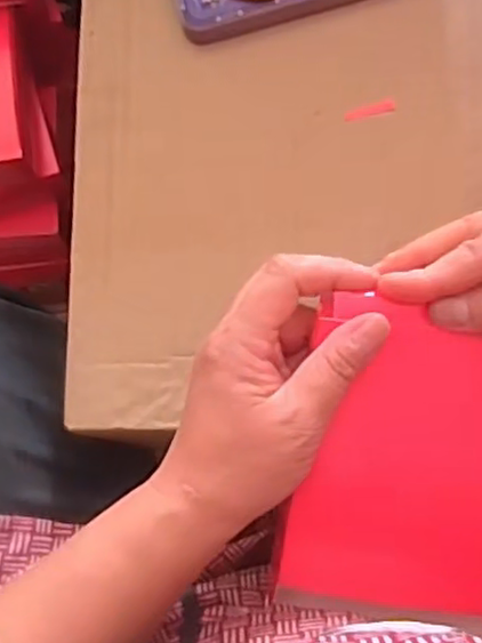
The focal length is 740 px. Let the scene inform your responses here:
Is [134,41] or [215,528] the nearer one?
[215,528]

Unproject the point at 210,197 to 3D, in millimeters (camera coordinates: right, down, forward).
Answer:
(-16, -66, 403)

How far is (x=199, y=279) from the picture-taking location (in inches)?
15.44

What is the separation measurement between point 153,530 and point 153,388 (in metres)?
0.10

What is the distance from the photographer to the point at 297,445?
0.29 m

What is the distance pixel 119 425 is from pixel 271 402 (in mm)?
108

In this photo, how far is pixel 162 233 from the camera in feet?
1.30

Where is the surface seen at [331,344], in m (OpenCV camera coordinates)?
(0.037, 0.009, 0.302)

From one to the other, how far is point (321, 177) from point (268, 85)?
0.06m

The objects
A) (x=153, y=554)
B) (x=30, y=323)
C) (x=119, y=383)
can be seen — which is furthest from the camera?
(x=30, y=323)

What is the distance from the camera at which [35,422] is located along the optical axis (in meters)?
0.38

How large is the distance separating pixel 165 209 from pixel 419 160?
136 millimetres

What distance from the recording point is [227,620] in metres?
0.33

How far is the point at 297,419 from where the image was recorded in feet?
0.97

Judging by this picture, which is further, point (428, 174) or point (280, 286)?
point (428, 174)

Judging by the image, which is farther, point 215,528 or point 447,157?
point 447,157

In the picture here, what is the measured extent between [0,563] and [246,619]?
0.425 feet

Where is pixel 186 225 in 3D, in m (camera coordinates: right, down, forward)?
(-0.029, -0.051, 0.399)

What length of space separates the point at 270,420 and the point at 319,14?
0.780 ft

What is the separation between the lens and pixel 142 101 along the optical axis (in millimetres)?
414

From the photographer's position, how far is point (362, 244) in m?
0.39

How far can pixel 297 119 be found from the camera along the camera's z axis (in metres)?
0.41

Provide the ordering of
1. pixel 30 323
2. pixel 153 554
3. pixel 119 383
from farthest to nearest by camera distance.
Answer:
pixel 30 323
pixel 119 383
pixel 153 554
